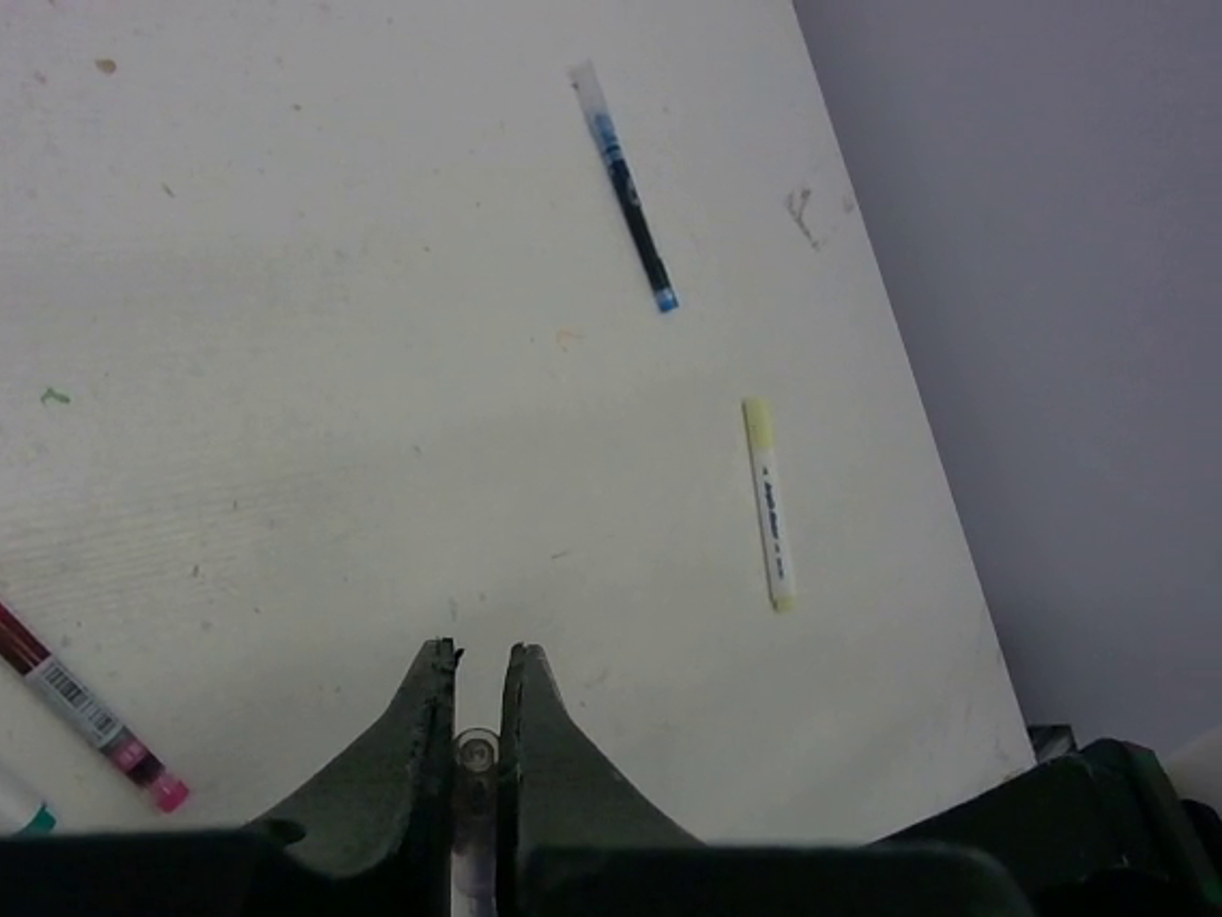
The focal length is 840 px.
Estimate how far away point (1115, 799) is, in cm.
13.3
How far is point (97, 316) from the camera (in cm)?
27.3
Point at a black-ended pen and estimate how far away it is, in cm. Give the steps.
Position in the image: (585, 76)
Opposite edges: (578, 64), (670, 310)
Size in pixels = sqrt((670 - 578)^2 + (310 - 64)^2) = 263 px
Real size: about 14.5 cm
Distance = focal length * real size / size in pixels = 840 * 14.5 / 263 = 46.3 cm
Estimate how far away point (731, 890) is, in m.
0.03
